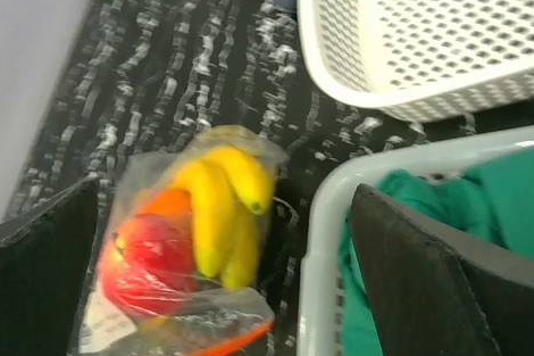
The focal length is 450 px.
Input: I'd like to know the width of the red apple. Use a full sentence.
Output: A grasp on the red apple requires a jaw opening of about 7.8 centimeters.
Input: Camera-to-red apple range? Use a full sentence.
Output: The red apple has a depth from the camera of 33.4 centimeters.
